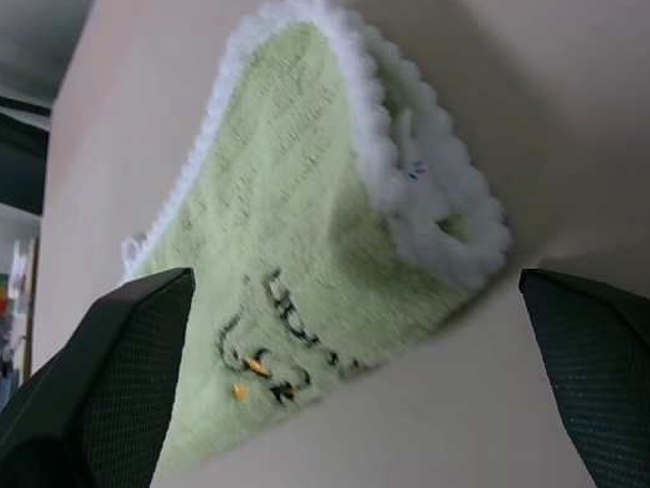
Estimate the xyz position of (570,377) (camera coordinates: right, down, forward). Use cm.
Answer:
(4.2, 2.3, 8.6)

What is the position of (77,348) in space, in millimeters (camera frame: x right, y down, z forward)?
(-33, 14, 63)

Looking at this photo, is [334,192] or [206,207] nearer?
[334,192]

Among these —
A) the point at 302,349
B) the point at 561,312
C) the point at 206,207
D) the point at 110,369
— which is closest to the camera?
the point at 110,369

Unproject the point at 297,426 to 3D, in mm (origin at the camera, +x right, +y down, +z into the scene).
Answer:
(-8, 55, 149)

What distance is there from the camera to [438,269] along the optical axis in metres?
0.10

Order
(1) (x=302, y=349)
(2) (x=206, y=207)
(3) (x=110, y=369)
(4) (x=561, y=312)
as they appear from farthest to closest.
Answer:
(2) (x=206, y=207)
(1) (x=302, y=349)
(4) (x=561, y=312)
(3) (x=110, y=369)

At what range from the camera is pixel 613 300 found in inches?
3.00

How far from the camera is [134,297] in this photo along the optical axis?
2.92 inches

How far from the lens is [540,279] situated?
0.09 metres

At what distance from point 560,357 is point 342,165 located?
57 millimetres

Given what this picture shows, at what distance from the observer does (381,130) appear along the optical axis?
10.4 cm

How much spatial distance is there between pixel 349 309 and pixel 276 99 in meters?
0.07

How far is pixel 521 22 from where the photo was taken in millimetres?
108

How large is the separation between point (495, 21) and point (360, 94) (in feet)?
0.12

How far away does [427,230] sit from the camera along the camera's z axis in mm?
98

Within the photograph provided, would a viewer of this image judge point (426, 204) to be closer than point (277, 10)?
Yes

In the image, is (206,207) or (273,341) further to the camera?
(206,207)

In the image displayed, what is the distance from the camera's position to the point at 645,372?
0.07 metres

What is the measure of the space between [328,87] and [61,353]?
0.290ft

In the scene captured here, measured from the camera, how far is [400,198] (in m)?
0.10

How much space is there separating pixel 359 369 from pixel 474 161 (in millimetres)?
60

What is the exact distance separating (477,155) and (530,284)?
3.2cm
